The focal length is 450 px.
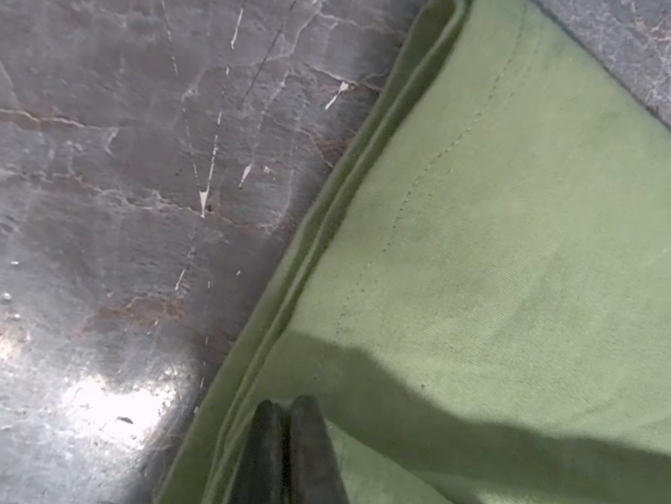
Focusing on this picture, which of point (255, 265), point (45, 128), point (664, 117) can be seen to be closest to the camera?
point (45, 128)

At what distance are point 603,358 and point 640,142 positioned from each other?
0.204 ft

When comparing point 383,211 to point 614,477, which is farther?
point 614,477

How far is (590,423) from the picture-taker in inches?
6.05

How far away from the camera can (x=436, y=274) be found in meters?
0.128

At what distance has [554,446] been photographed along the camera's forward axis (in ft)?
0.497

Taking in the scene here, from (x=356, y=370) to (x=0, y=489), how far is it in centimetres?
9.7

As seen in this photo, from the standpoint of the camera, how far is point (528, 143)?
0.129 meters

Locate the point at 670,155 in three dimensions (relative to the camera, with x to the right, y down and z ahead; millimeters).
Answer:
(104, -29, 149)

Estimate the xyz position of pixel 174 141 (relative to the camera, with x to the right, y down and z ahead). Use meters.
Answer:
(-0.042, -0.027, 0.108)

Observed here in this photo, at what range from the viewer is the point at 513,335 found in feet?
0.451

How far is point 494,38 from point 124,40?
9.7 centimetres

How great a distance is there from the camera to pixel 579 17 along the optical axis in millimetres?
136

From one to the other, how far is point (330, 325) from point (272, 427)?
0.039 m

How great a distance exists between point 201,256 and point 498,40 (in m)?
0.097

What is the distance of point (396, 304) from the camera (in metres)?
0.128

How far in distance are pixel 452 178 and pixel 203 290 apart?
73mm

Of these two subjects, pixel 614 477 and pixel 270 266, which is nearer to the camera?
pixel 270 266

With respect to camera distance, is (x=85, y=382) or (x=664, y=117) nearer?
(x=85, y=382)

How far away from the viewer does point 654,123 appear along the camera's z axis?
0.478ft

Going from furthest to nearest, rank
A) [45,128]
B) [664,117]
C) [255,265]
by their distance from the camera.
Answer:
1. [664,117]
2. [255,265]
3. [45,128]

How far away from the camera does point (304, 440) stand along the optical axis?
3.44 inches

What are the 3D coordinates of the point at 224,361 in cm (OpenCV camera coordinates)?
(-3.1, 2.7, 12.4)
